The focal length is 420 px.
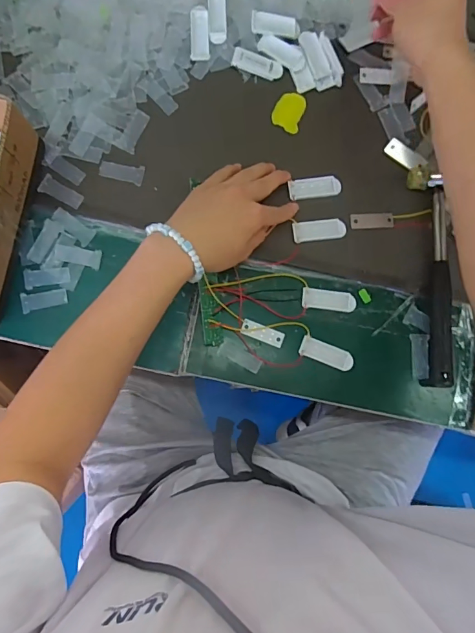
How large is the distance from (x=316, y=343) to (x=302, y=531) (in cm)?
20.0

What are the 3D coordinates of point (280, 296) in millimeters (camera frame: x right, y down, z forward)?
(45, -21, 461)

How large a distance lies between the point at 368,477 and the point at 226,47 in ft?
1.832

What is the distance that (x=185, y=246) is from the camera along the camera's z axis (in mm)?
366

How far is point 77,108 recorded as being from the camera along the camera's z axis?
1.517 feet

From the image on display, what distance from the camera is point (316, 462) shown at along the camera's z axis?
22.79 inches

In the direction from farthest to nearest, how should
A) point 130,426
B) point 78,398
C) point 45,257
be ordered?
point 130,426, point 45,257, point 78,398

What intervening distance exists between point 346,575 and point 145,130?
45.8 centimetres

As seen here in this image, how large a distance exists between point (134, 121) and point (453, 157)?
1.063 feet

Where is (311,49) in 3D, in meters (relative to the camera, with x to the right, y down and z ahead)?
(0.082, -0.301, 0.493)

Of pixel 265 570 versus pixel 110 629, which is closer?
pixel 110 629

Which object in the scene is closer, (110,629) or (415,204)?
(110,629)

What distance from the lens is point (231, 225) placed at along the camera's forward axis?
1.320 feet

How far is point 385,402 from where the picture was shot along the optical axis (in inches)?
17.92

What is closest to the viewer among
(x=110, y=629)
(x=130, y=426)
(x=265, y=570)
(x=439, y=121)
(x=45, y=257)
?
(x=110, y=629)

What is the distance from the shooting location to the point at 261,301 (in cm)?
45.9

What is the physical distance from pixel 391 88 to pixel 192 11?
0.242 m

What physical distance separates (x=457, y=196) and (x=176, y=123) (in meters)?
0.300

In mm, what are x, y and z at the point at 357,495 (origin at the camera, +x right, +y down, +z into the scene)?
(158, 238, 552)

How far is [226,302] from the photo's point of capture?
45.8 centimetres

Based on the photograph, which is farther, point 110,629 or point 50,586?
point 50,586

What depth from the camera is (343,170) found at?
0.487 m

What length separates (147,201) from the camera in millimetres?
462
